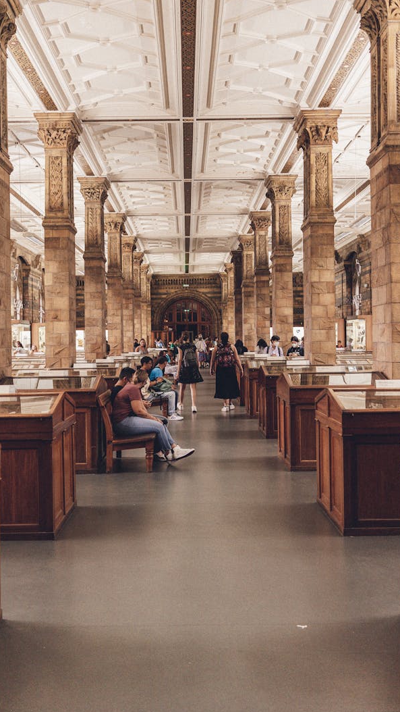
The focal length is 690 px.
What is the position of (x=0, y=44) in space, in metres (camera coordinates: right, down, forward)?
(-2.55, -3.97, 8.64)

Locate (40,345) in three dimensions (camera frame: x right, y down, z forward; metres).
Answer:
(-6.76, -0.45, 29.26)

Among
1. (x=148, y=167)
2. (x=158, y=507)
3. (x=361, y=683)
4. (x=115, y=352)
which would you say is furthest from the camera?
(x=115, y=352)

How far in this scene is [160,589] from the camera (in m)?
4.20

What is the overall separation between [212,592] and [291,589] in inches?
18.5

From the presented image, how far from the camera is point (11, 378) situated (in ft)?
28.2

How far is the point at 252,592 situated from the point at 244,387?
1222 centimetres

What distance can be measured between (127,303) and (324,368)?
66.6 ft

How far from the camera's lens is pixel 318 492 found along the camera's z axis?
638 centimetres

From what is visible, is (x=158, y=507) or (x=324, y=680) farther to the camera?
(x=158, y=507)

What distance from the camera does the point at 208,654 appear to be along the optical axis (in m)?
3.33

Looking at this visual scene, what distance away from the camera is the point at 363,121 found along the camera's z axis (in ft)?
49.6

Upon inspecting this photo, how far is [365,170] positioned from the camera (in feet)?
64.2

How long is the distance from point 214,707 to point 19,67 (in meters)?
11.1

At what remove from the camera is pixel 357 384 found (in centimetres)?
763

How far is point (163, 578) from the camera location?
439 centimetres

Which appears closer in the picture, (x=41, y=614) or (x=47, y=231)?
(x=41, y=614)

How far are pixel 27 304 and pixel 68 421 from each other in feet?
94.7

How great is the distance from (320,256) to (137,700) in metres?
11.3

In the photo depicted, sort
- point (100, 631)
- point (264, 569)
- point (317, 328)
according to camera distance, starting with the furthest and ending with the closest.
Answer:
point (317, 328), point (264, 569), point (100, 631)

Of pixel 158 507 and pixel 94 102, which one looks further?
pixel 94 102

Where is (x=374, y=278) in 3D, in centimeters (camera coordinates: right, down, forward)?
(232, -103, 921)

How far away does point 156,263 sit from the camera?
135ft
